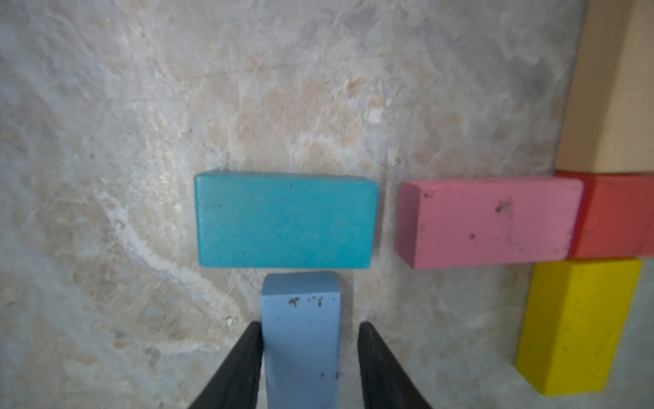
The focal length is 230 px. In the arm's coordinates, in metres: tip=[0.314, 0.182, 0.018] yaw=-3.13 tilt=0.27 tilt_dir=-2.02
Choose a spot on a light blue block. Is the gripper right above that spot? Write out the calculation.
Light blue block: pixel (300, 337)
Where the gripper would land: (314, 335)
Error right in the image ≈ -0.006 m
Error up in the image ≈ 0.007 m
Image right, in the arm's axes = (cos(yaw), sin(yaw)) = (cos(-3.13), sin(-3.13)) = (-1.000, -0.012)
Image up, in the arm's axes = (-sin(yaw), cos(yaw)) = (0.012, -1.000)
Move = error right × image right + error up × image up = -0.006 × (-1.000, -0.012) + 0.007 × (0.012, -1.000) = (0.006, -0.007) m
Target = tip + move = (0.314, 0.182) + (0.006, -0.007) = (0.320, 0.175) m
Length of the move = √(0.006² + (-0.007)²) = 0.009 m
Lined up (within 0.02 m)? 0.009 < 0.02, so yes
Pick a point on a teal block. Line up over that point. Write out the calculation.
Teal block: pixel (285, 220)
Where the gripper would land: (314, 335)
Error right in the image ≈ -0.010 m
Error up in the image ≈ 0.049 m
Image right, in the arm's axes = (cos(yaw), sin(yaw)) = (cos(-3.13), sin(-3.13)) = (-1.000, -0.012)
Image up, in the arm's axes = (-sin(yaw), cos(yaw)) = (0.012, -1.000)
Move = error right × image right + error up × image up = -0.010 × (-1.000, -0.012) + 0.049 × (0.012, -1.000) = (0.011, -0.049) m
Target = tip + move = (0.314, 0.182) + (0.011, -0.049) = (0.325, 0.133) m
Length of the move = √(0.011² + (-0.049)²) = 0.050 m
Lined up before the move (within 0.02 m)? 0.050 ≥ 0.02, so no
